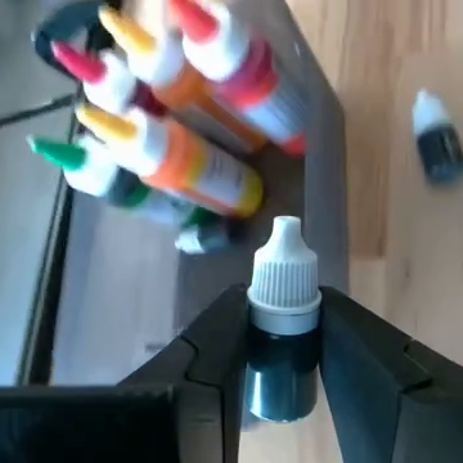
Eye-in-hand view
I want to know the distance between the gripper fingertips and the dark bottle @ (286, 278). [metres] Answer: Roughly 0.022 metres
